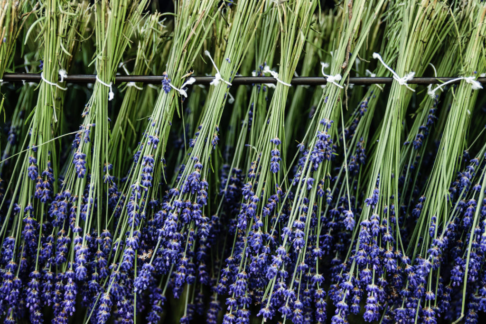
The lavender bundle near (136, 94) is at a depth of 78 centimeters.
The camera is separated from the white string tie near (395, 75) by 70 centimeters.
